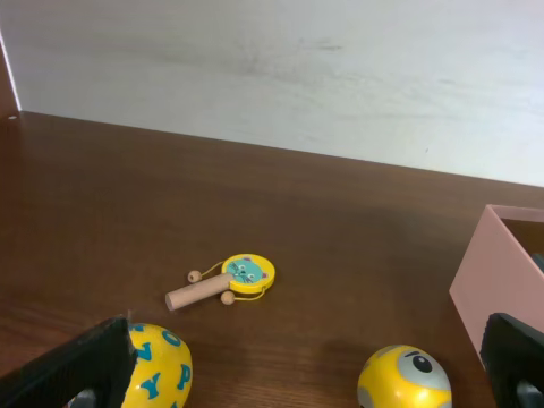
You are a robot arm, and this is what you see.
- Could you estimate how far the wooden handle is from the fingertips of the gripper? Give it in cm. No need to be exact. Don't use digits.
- Twenty-four centimetres
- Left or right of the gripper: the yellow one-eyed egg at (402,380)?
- Right
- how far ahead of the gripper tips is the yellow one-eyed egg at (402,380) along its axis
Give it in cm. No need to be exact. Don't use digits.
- Eight centimetres
